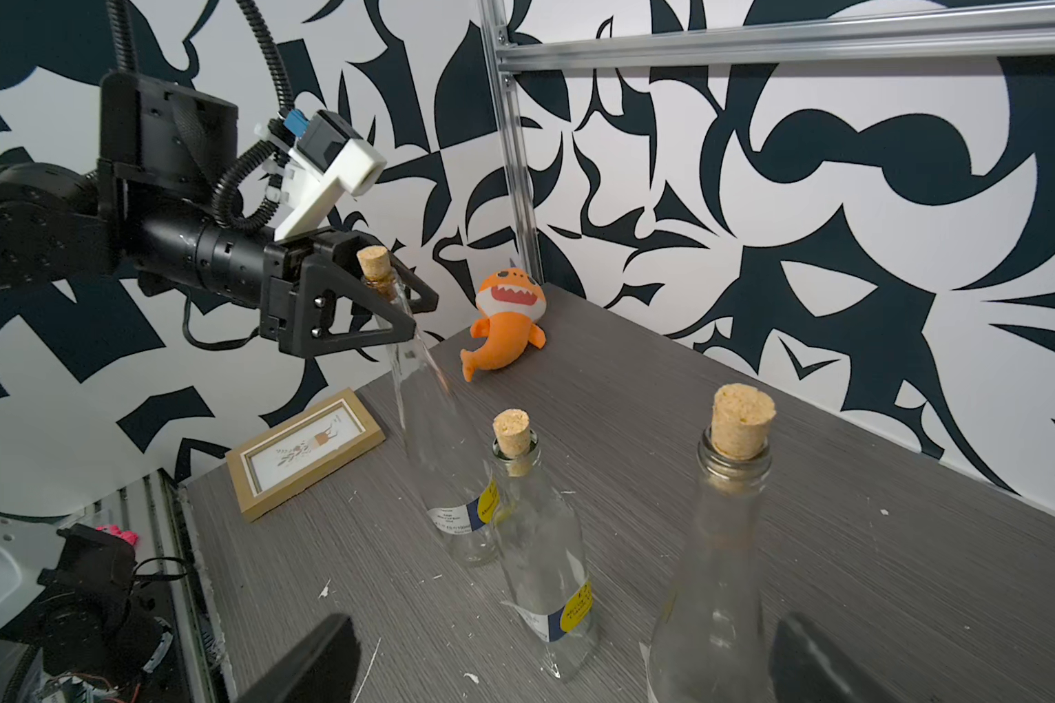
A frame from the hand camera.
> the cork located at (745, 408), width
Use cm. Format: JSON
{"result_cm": 2.0}
